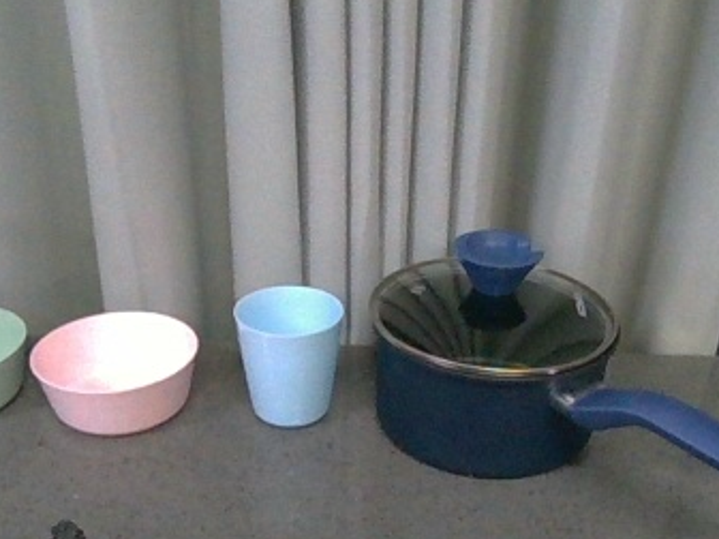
the surface at column 326, row 127 ↔ the surface at column 11, row 377 distance ... 29.2 centimetres
distant one of the surface at column 621, row 501, the surface at column 326, row 127 ... the surface at column 326, row 127
line length the surface at column 163, row 114 to the surface at column 621, row 501 ... 41.9 centimetres
d(the surface at column 165, row 490, the surface at column 454, row 152) ... 32.1 centimetres
distance camera to the surface at column 163, row 114 ... 64.0 centimetres
